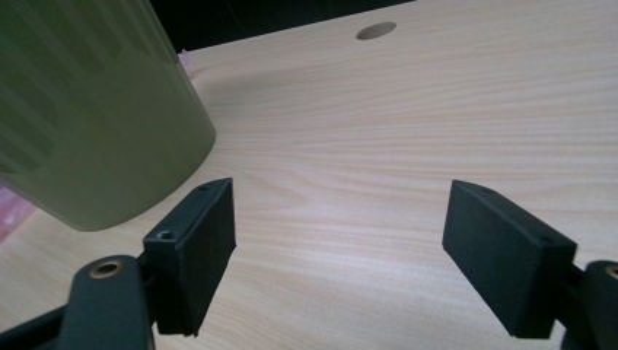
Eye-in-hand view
### Give the depth of the bin at (88, 115) relative to the camera.
Maybe 20.8 cm.

### Give the depth of the surface at (57, 255) relative to the camera.
Maybe 25.8 cm.

### Give the depth of the surface at (318, 114) relative to the camera.
Maybe 28.4 cm.

